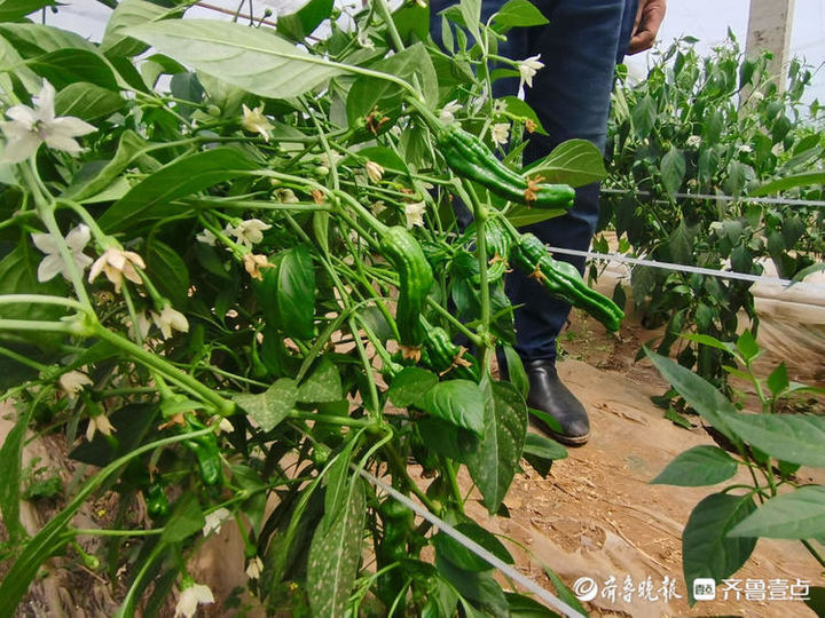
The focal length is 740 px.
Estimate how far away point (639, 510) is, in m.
0.934
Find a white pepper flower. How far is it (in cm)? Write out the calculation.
Position in the image: (55, 255)
Opposite edges: (38, 267), (91, 236)
Apparent size = √((91 − 38)² + (267 − 236)²) = 61 px
True size ≈ 2.8 cm
Depth = focal length × true size ÷ apparent size = 740 × 2.8 ÷ 61 = 34.0 cm
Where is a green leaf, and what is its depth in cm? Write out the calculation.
Position in the image: (241, 56)
Opposite edges: (126, 29), (346, 70)
Apparent size = √((346 − 126)² + (70 − 29)²) = 224 px
True size ≈ 10.5 cm
Depth = focal length × true size ÷ apparent size = 740 × 10.5 ÷ 224 = 34.7 cm
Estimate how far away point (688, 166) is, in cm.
155.0
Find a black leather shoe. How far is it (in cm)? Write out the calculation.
Position in the image: (556, 405)
Opposite edges: (529, 361), (579, 445)
Apparent size = √((579 − 529)² + (445 − 361)²) = 98 px
True size ≈ 15.1 cm
Depth = focal length × true size ÷ apparent size = 740 × 15.1 ÷ 98 = 114.0 cm
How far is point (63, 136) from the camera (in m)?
0.342
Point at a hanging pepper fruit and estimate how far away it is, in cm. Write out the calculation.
Position in the image: (497, 172)
Opposite edges: (438, 140), (570, 206)
Apparent size = √((570 − 438)² + (206 − 140)²) = 148 px
True size ≈ 7.5 cm
Depth = focal length × true size ÷ apparent size = 740 × 7.5 ÷ 148 = 37.5 cm
